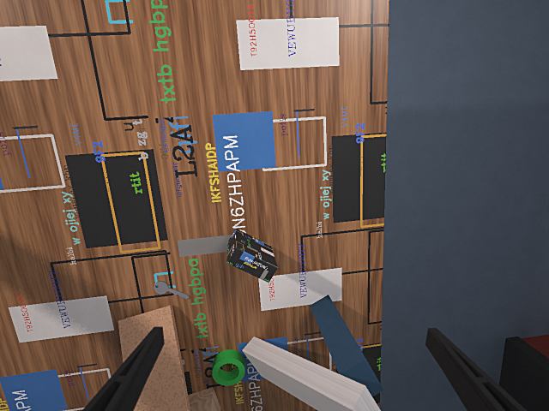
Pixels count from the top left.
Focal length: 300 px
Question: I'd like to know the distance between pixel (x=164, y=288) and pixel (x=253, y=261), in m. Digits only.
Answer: 0.158

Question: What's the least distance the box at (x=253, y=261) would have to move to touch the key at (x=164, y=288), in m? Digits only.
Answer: 0.100

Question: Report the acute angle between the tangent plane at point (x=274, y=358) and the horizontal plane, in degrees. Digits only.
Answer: 90

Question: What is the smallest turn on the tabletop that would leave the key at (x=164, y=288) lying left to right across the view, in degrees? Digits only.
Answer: 18

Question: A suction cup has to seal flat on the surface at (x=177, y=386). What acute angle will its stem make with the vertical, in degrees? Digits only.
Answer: 33

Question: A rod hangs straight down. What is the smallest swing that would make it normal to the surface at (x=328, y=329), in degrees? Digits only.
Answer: 90

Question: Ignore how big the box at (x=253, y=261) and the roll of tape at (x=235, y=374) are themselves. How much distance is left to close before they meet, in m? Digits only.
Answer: 0.158

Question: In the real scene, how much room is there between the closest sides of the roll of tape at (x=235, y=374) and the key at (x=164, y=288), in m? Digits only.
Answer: 0.106

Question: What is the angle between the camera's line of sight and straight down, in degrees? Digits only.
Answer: 15

